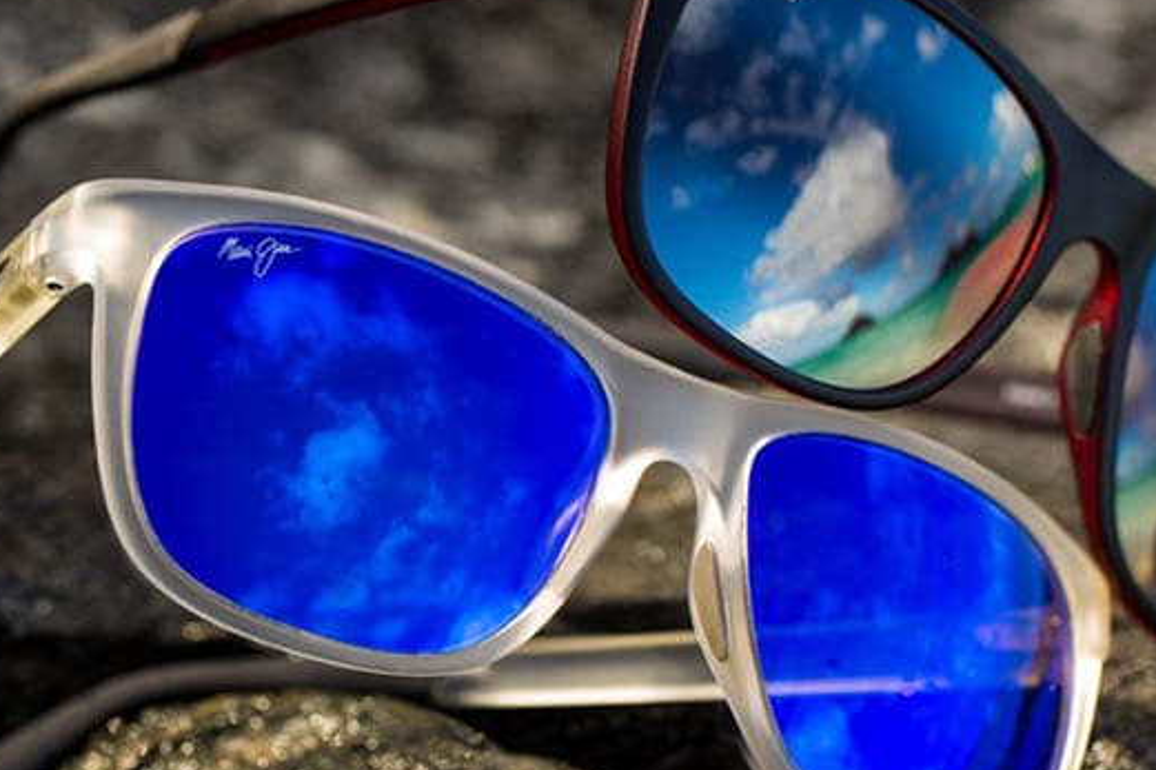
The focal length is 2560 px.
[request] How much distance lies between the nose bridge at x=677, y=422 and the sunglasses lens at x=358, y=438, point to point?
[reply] about 37 mm
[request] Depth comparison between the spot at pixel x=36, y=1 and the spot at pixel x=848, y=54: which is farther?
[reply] the spot at pixel x=36, y=1
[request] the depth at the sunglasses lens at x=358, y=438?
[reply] about 272 mm
